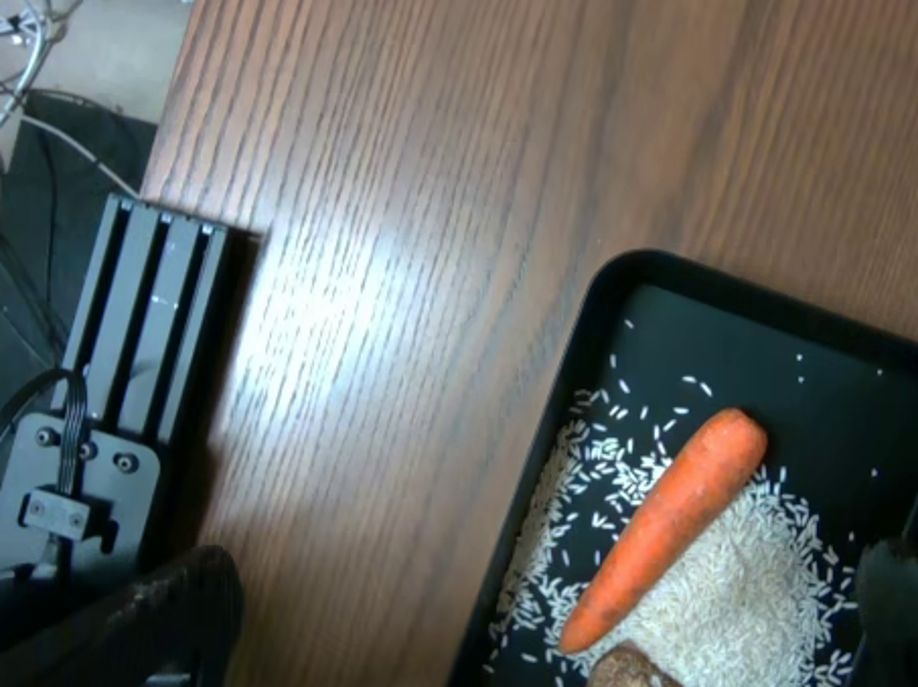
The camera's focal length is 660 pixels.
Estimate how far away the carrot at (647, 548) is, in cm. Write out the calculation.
Real size: about 13.6 cm
Edges: (565, 652), (751, 419)
Size in the image = sqrt((751 - 565)^2 + (652 - 419)^2) = 298 px
Distance = focal length * real size / size in the image = 660 * 13.6 / 298 = 30.1 cm
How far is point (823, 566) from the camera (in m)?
0.30
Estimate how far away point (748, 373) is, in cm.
30.1
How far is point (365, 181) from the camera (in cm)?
31.1
